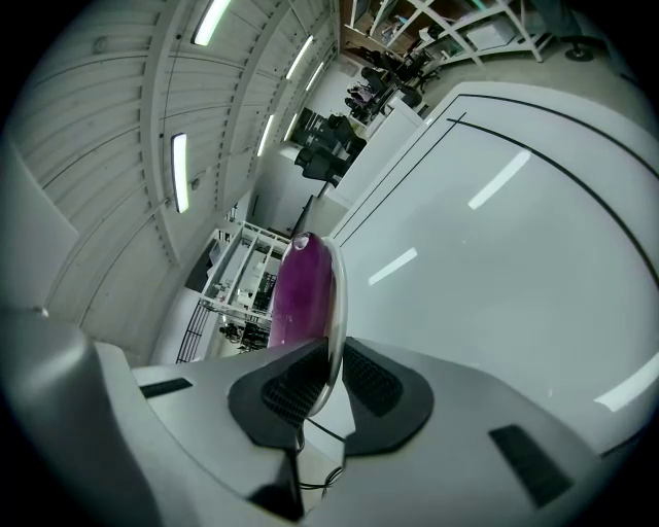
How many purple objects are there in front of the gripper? There is one purple object.
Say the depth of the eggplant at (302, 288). 12 cm
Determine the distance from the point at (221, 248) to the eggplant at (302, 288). 371 cm
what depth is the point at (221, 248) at 294 cm
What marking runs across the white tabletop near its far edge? thin dark lines
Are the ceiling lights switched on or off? The ceiling lights are switched on.
